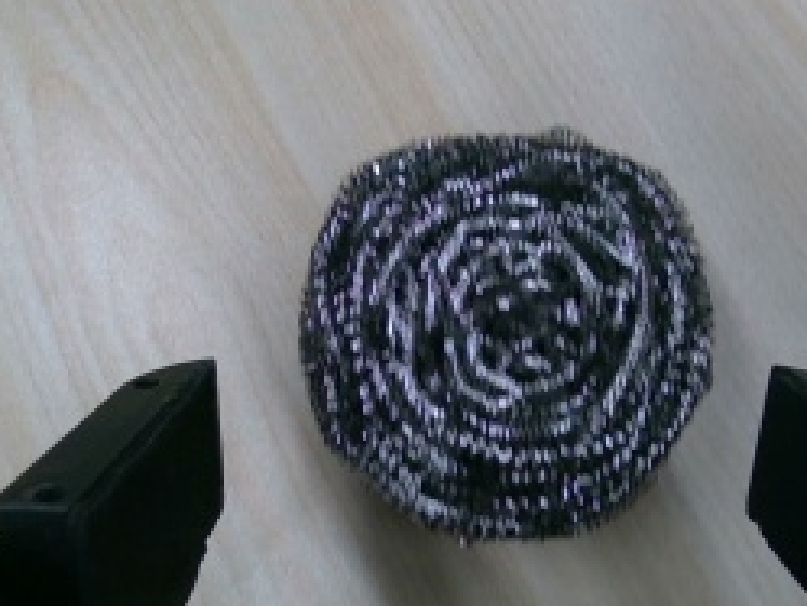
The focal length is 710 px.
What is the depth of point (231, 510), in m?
0.13
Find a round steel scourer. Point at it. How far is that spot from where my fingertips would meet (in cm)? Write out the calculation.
Where the fingertips would meet: at (472, 387), depth ≈ 11.2 cm
Round steel scourer: at (507, 322), depth ≈ 9.8 cm
Ahead = object depth - fingertip depth = 9.8 - 11.2 = -1.4 cm
Right of the fingertips ≈ 0.4 cm
Down from the fingertips ≈ -1.0 cm
Straight-line distance = √(ahead² + right² + down²) = √((-1.4)² + 0.4² + (-1.0)²) = 1.8 cm
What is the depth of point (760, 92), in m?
0.13
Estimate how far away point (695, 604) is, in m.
0.12
